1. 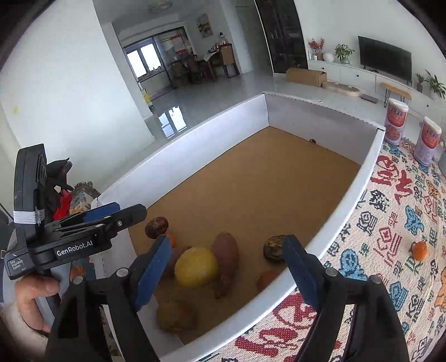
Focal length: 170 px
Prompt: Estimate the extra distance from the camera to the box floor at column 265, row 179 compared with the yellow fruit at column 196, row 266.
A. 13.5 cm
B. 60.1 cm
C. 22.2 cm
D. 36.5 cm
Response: A

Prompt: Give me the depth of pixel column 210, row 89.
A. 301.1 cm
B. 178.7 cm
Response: A

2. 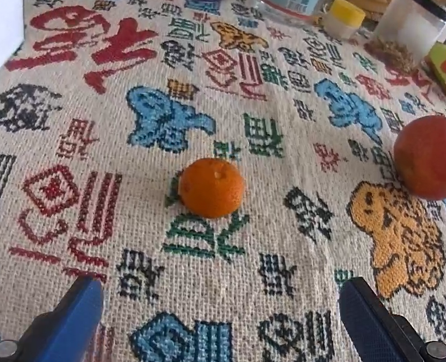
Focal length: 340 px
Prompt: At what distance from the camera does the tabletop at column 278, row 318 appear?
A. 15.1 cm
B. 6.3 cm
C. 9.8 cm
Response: A

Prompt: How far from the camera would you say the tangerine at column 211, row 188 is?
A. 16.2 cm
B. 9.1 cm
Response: A

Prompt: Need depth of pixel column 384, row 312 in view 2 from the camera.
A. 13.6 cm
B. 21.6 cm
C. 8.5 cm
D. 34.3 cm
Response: C

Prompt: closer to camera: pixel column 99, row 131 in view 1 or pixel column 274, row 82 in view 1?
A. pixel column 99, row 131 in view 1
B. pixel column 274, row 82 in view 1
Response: A

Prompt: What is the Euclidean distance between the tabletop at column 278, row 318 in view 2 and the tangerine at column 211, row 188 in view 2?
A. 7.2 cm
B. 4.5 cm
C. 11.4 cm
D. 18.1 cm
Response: A

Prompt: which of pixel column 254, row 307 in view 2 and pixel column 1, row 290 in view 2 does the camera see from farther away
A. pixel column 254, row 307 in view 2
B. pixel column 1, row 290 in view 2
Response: A

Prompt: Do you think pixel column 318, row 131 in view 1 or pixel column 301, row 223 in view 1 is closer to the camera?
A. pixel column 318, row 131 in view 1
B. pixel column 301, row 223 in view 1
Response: B

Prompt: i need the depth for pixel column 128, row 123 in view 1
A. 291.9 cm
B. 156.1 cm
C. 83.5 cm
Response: B

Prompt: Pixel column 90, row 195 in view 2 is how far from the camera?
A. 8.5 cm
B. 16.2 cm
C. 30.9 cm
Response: B

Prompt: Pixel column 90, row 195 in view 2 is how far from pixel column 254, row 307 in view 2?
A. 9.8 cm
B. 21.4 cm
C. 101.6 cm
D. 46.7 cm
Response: A

